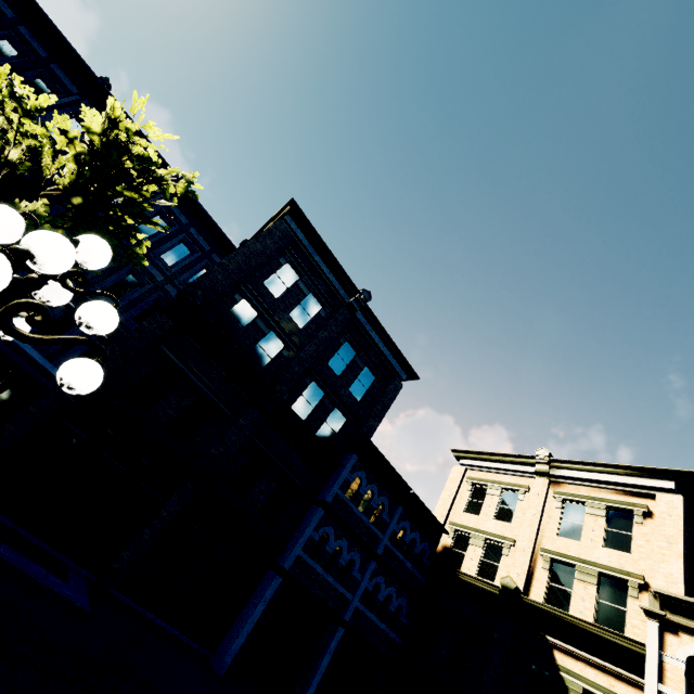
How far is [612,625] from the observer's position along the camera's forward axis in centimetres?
1293

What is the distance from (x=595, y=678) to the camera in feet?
39.6

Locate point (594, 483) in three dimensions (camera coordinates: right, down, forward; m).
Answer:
(12.14, 6.67, 17.00)

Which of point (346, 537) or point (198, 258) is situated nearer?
point (346, 537)

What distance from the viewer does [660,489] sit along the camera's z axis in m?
15.0

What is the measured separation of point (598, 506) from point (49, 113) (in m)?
30.1

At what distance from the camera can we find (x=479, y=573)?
17.0m

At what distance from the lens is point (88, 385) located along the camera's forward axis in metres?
2.29

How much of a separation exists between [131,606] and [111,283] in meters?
12.5

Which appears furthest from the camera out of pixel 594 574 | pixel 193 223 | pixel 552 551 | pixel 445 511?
pixel 445 511

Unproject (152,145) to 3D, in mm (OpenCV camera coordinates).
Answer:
(-5360, -5539, 9555)

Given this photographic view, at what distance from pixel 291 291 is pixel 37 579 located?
12382mm

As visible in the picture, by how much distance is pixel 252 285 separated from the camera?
15.1m

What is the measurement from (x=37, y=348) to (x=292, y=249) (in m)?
11.1

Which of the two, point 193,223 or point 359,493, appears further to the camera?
point 193,223

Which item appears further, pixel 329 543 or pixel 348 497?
pixel 348 497

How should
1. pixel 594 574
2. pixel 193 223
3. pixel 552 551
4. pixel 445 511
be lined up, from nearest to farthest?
pixel 594 574 < pixel 552 551 < pixel 193 223 < pixel 445 511

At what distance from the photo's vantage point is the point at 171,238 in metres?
17.2

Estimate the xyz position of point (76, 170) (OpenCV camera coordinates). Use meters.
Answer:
(-7.37, -4.80, 9.45)

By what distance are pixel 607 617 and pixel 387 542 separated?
28.7ft

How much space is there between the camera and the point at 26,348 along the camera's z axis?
43.0ft

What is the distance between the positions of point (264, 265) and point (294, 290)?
1787 millimetres

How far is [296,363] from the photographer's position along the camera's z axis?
15.7m
